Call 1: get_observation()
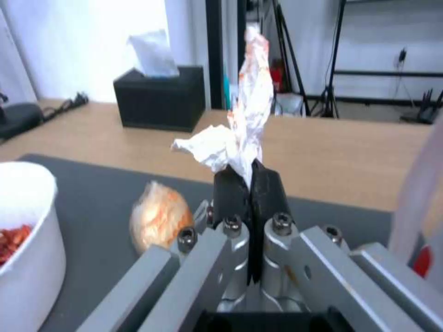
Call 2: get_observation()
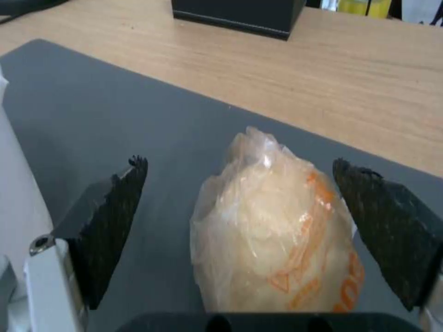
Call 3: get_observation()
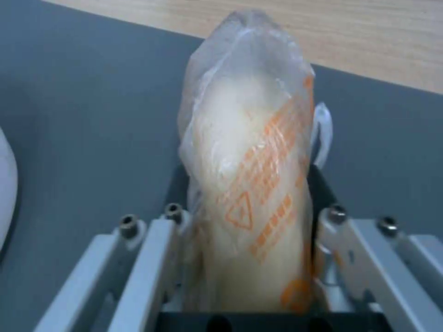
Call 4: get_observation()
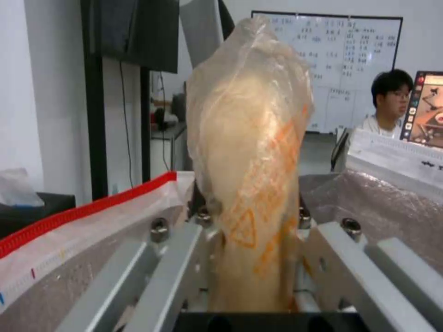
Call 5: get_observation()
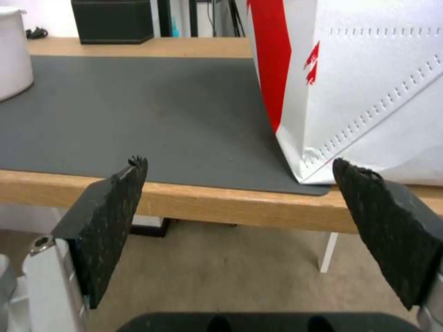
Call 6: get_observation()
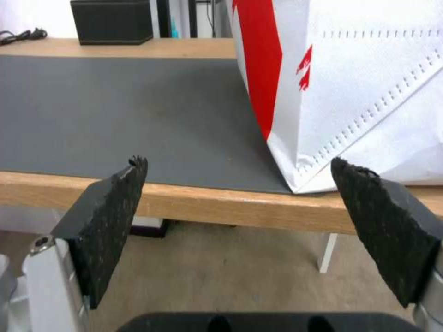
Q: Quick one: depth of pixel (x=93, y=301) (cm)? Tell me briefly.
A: Approximately 8 cm.
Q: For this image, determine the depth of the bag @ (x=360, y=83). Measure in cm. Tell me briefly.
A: 18 cm or so.
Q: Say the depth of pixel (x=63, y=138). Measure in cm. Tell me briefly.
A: About 31 cm.
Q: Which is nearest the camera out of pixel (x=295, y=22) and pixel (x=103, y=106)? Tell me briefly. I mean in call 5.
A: Should be pixel (x=295, y=22).
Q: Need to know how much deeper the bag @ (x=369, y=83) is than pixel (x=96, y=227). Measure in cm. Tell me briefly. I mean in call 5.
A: By about 10 cm.
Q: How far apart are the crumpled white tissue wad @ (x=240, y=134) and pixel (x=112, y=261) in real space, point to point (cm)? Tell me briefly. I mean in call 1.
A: approx 29 cm
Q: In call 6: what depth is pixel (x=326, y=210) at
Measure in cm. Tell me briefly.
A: 21 cm, roughly.
